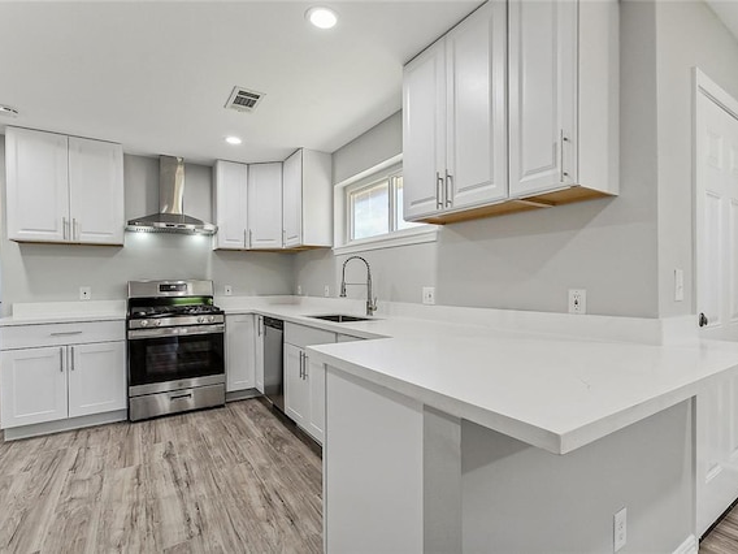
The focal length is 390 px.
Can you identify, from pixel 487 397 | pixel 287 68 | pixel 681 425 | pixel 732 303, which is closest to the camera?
pixel 487 397

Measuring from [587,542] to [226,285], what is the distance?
4.06m

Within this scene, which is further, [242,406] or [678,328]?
[242,406]

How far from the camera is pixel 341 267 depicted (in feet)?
12.4

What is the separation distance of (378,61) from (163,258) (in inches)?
121

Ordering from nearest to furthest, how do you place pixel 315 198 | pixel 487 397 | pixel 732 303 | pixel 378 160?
pixel 487 397 < pixel 732 303 < pixel 378 160 < pixel 315 198

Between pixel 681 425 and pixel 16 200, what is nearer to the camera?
pixel 681 425

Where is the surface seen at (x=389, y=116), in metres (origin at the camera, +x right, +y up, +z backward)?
(0.16, 1.23, -3.02)

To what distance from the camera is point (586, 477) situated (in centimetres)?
120

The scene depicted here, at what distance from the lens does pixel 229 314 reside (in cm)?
385

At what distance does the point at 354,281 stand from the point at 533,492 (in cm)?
263

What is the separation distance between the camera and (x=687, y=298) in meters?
1.59

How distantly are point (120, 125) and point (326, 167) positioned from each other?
1.73m

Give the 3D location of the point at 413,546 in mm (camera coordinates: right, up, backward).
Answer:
(119, -710, -1033)

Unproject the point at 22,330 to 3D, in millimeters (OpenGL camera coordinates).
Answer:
(-2588, -404, -3049)

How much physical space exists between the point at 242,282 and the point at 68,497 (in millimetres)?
2635

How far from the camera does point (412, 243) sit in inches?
110

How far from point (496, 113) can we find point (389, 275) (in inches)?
62.5

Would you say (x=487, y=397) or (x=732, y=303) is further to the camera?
(x=732, y=303)

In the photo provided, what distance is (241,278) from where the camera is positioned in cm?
457

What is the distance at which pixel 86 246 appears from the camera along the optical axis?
381 centimetres

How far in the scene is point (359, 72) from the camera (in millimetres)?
2385

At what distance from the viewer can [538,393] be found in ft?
2.82
